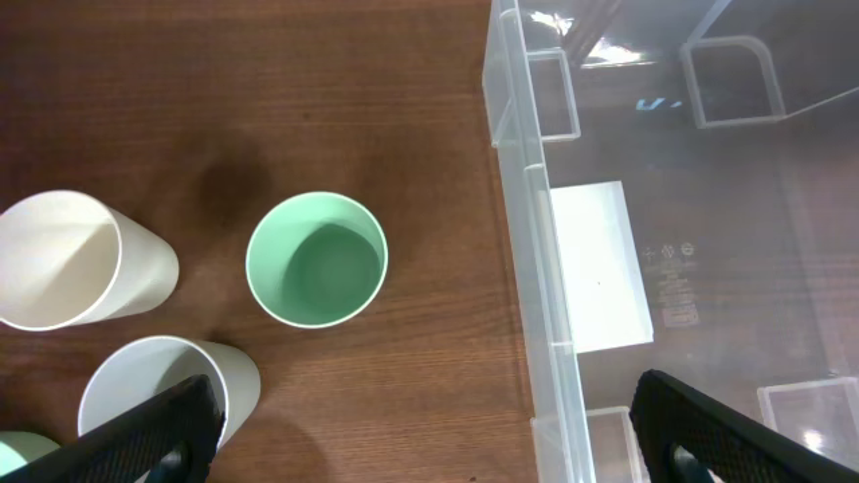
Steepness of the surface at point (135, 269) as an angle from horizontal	81°
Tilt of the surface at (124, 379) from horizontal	86°
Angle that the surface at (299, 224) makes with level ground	86°
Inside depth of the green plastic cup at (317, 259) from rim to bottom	83 mm
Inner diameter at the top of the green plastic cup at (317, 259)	71 mm
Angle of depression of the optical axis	79°
